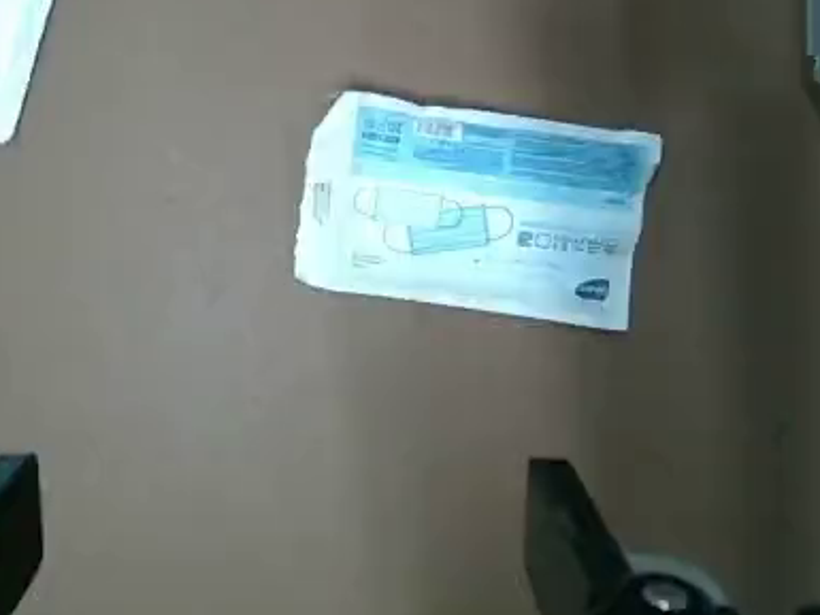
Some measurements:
Is the blue-printed packet at (486, 211) on the gripper's right or left side?
A. left B. right
B.
How far does the arm still need to advance before the fingertips are even with the blue-printed packet at (486, 211)?
A. 302 millimeters B. 614 millimeters C. 431 millimeters D. 877 millimeters
C.
